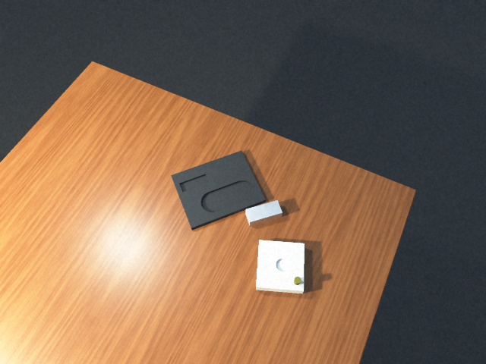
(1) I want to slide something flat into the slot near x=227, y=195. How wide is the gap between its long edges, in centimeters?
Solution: 4
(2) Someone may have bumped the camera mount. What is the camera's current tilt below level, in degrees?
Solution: 62
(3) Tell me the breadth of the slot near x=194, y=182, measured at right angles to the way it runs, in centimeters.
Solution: 2
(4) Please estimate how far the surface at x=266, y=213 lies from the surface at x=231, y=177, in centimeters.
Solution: 11
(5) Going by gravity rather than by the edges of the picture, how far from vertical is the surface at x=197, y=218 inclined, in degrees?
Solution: 90
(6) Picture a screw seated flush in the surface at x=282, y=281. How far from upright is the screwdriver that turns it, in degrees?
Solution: 0
